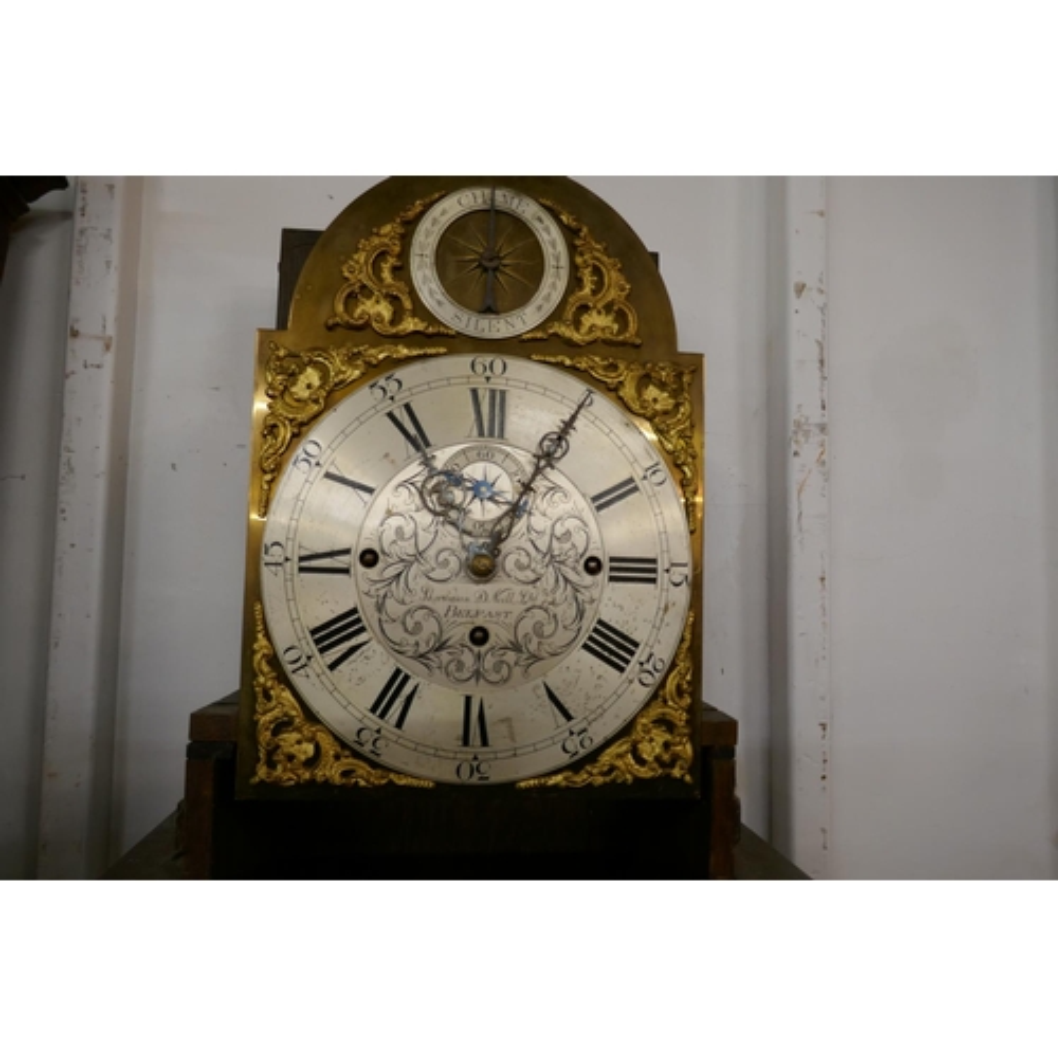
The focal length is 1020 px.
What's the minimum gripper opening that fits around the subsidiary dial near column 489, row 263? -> around 113 mm
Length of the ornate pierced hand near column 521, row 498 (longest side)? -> around 144 mm
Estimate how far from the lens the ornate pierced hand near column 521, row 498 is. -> around 690 mm
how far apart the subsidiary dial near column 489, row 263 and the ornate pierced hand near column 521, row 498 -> around 168 mm
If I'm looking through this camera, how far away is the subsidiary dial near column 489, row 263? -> around 711 mm
